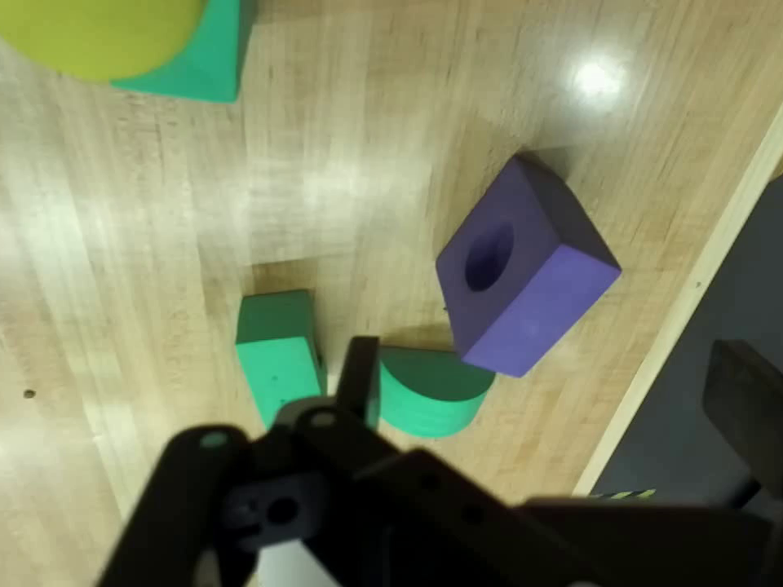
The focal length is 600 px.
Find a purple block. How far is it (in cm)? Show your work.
Position in the image: (541, 302)
Endpoints: (452, 334), (579, 203)
Apparent size = √((579 − 452)² + (334 − 203)²) = 182 px
Real size ≈ 8.8 cm
Distance = focal length × real size ÷ apparent size = 600 × 8.8 ÷ 182 = 29.0 cm
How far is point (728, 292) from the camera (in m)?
1.838
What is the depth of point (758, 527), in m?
0.090
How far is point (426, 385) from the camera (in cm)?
35.9
